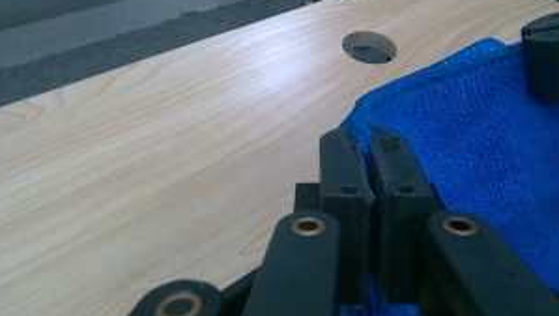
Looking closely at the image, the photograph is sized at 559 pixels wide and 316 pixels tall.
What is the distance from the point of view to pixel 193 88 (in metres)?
0.313

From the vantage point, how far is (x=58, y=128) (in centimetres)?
28.6

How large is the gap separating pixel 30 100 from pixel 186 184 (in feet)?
0.457

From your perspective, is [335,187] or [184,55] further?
[184,55]

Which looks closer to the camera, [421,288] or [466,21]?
[421,288]

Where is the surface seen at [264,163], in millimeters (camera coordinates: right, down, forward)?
(-9, 3, 269)

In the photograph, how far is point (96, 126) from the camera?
11.32 inches

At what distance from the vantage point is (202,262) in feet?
0.742

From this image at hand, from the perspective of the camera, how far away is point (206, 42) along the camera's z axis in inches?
13.80

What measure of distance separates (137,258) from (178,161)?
6.7 cm

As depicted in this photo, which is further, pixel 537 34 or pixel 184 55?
pixel 184 55

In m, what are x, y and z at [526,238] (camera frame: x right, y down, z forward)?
(0.087, 0.028, 0.136)

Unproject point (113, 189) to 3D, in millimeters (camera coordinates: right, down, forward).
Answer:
(-99, 19, 255)

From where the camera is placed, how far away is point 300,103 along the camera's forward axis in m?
0.306

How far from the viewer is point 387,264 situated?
0.078 m

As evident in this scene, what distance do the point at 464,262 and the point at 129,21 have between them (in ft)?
4.822

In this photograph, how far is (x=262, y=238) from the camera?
235mm

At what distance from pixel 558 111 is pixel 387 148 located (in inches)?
3.39

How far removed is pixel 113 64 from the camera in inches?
48.03

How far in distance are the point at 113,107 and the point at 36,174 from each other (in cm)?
6.6

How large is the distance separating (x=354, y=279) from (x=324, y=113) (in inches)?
9.01

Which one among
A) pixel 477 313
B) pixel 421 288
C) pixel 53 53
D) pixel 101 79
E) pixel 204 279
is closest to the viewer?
pixel 477 313

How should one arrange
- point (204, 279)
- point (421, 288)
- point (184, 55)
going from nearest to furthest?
1. point (421, 288)
2. point (204, 279)
3. point (184, 55)
